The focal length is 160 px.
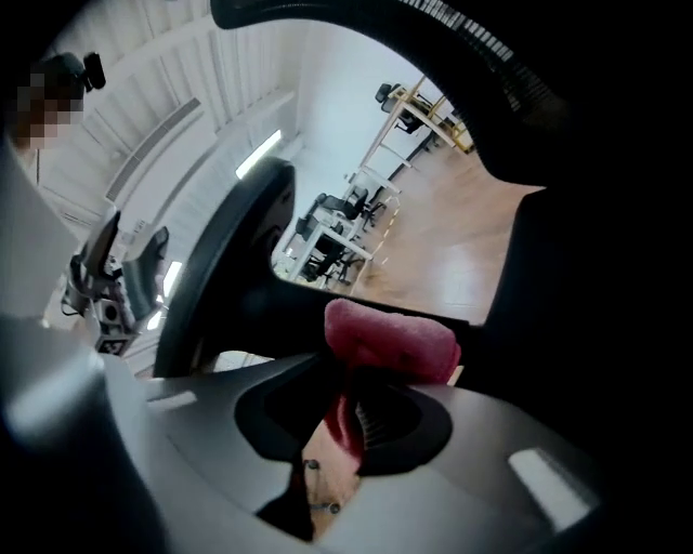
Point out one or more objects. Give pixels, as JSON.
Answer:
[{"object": "red cloth", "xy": [390, 338]}]

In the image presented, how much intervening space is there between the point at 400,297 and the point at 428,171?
161.7 cm

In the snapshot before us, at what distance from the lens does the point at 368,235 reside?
2703 mm

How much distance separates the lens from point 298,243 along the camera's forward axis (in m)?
3.897

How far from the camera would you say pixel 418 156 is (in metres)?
2.367

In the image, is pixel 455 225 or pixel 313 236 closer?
pixel 455 225

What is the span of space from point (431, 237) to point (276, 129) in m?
4.118

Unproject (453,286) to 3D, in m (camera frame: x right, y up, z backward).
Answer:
(0.502, -0.072, -0.696)

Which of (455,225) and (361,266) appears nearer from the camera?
(455,225)

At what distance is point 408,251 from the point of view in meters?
1.244

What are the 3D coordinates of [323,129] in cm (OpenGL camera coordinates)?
(-52.1, 303.8, -281.9)

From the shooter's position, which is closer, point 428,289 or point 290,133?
point 428,289

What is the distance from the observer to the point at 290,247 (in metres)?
3.866

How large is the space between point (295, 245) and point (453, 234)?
3612mm

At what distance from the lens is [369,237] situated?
100.50 inches

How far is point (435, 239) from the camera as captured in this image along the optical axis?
0.986m

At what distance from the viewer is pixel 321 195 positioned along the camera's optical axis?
9.563ft

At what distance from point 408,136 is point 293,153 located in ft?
8.602
